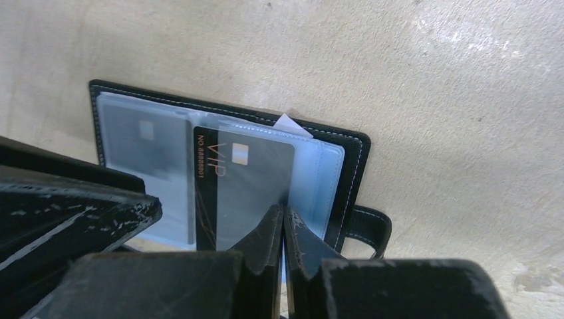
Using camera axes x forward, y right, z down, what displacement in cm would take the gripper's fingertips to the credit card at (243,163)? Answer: (0.1, -2.1, -2.6)
